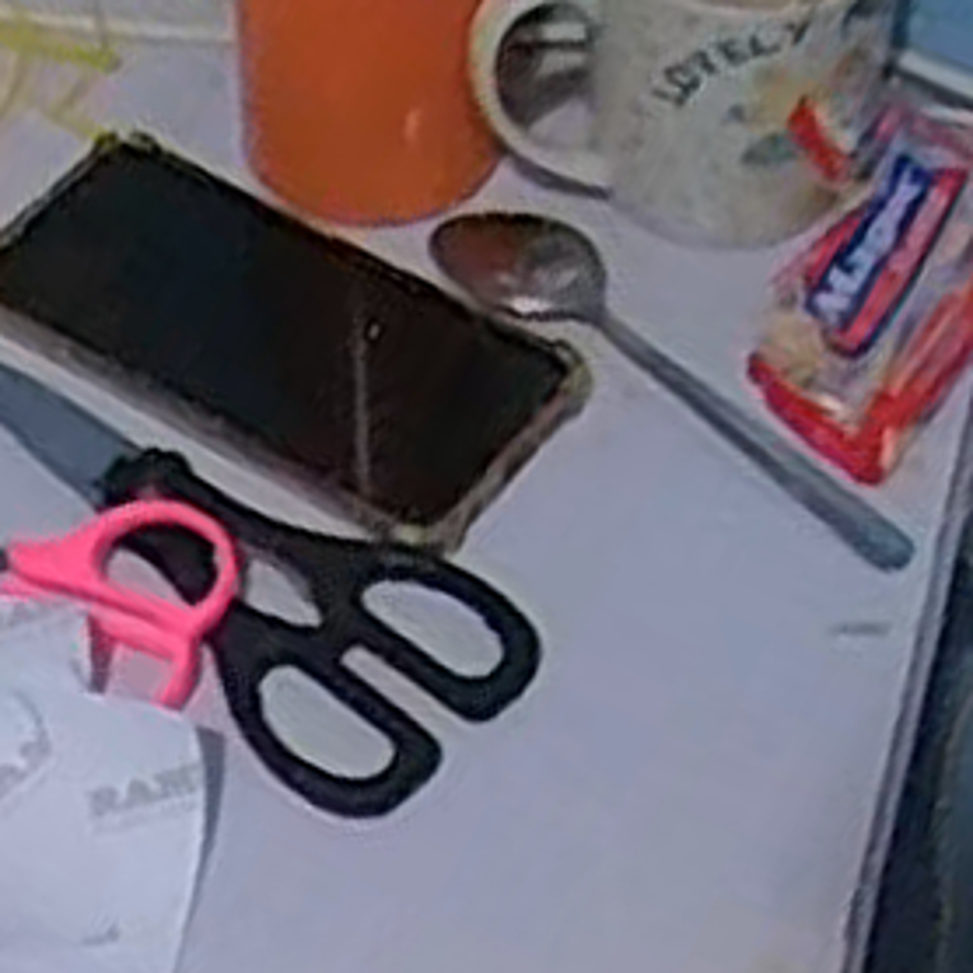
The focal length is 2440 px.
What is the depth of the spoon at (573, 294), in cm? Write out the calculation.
Opposite edges: (436, 226), (913, 545)
True size across the line of sight ≈ 15.7 cm
Size in the image = √((913 - 436)² + (545 - 226)²) = 574 px
Depth = focal length · true size / size in the image = 2440 · 15.7 / 574 = 66.7 cm
